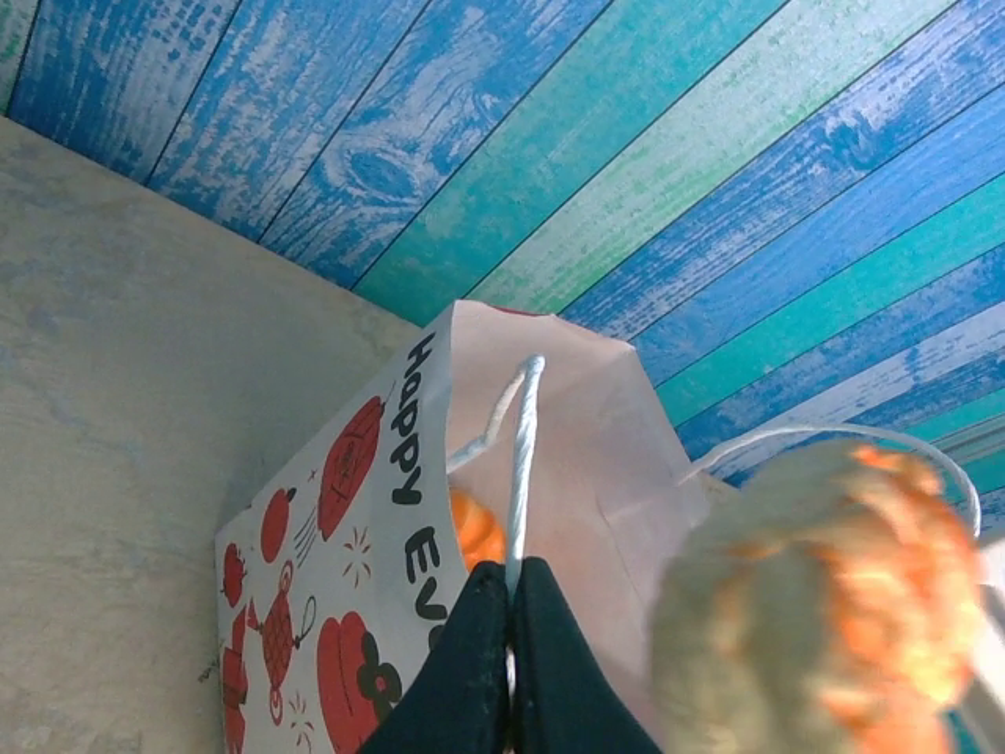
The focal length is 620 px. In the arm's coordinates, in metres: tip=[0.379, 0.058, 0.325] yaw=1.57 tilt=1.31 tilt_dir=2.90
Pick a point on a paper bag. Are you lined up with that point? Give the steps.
Paper bag: at (339, 566)
Going straight down, the gripper lands: below the picture
Offset right in the picture ~ 0.032 m
Offset up in the picture ~ 0.063 m
Picture right, in the arm's axes = (cos(yaw), sin(yaw)) = (cos(1.57), sin(1.57)) = (0.001, 1.000)
Picture up, in the arm's axes = (-sin(yaw), cos(yaw)) = (-1.000, 0.001)
Move = offset right * picture right + offset up * picture up = 0.032 * (0.001, 1.000) + 0.063 * (-1.000, 0.001) = (-0.063, 0.032) m
Goal = tip + move = (0.379, 0.058) + (-0.063, 0.032) = (0.316, 0.090) m
Length of the move = sqrt((-0.063)**2 + 0.032**2) = 0.071 m
Lined up (within 0.02 m)? 0.071 >= 0.02, so no
